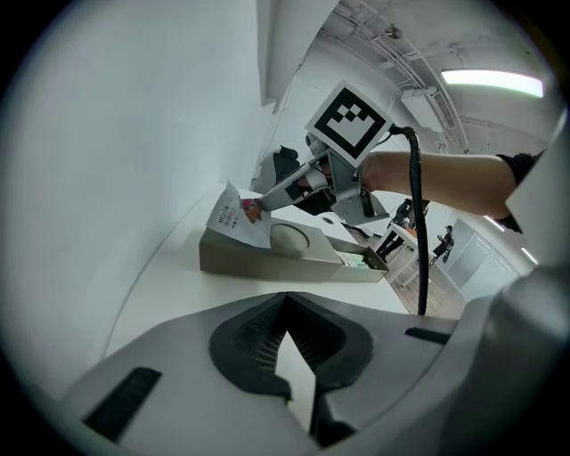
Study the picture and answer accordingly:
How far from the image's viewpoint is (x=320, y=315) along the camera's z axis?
0.230ft

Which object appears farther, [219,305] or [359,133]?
[219,305]

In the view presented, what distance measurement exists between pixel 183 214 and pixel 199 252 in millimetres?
172

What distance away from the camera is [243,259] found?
0.629 feet

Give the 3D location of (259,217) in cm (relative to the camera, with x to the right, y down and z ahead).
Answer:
(-3.8, -1.4, 19.2)

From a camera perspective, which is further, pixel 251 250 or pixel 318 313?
pixel 251 250

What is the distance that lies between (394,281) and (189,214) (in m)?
2.770

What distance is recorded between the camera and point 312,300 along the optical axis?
0.284 ft

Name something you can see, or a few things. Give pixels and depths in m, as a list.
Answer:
- packet (238, 217): 0.179 m

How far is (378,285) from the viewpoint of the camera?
335mm

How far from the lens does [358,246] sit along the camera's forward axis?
0.398 metres

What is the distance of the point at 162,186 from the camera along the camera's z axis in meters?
0.172

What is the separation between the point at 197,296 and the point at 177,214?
0.189 m

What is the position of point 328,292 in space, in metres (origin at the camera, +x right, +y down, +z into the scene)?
(0.090, 0.138, 0.259)

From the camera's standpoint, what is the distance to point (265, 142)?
176.4 cm

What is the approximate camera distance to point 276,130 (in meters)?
1.735

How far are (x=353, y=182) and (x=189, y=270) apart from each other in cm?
26.2

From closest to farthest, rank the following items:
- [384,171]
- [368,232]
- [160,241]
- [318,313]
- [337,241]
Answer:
[318,313] → [384,171] → [160,241] → [337,241] → [368,232]
